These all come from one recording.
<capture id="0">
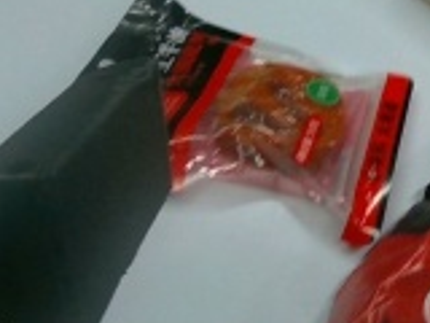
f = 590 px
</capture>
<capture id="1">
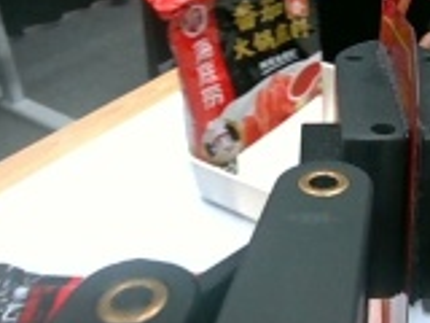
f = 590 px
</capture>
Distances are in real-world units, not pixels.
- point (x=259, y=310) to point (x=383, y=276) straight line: 4.1 cm
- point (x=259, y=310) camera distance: 5.7 cm
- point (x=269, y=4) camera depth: 48.6 cm
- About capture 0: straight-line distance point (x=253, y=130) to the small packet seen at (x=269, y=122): 0.9 cm
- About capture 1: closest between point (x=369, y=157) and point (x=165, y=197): point (x=369, y=157)
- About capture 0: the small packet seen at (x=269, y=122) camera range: 26.4 cm
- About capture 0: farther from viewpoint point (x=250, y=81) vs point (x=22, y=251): point (x=250, y=81)
